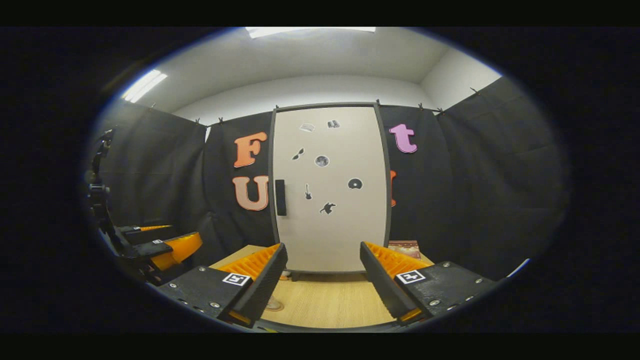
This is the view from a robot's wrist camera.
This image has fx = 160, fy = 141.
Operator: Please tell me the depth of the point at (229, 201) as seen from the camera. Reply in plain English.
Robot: That's 1.103 metres.
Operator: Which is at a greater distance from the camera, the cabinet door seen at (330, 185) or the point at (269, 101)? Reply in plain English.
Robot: Farther: the point at (269, 101)
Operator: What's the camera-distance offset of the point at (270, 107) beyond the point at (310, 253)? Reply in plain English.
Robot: 1.211 metres farther.
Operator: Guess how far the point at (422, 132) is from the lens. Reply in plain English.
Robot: 1.053 metres or so.
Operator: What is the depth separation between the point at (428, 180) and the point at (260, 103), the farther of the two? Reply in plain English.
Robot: The point at (260, 103) is farther by 0.733 metres.
